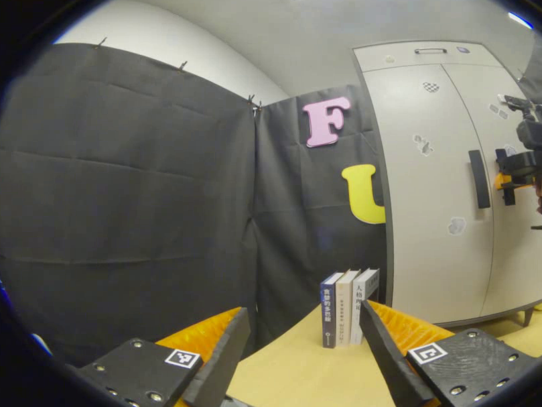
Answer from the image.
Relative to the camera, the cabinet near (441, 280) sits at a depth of 362 millimetres.
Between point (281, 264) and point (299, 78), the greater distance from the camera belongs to point (299, 78).
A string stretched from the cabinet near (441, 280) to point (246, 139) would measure 1278 millimetres.
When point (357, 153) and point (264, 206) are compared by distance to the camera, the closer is point (357, 153).
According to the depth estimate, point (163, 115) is 810 millimetres from the camera.
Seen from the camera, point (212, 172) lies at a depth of 1037 millimetres.
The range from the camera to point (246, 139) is 1291 millimetres.
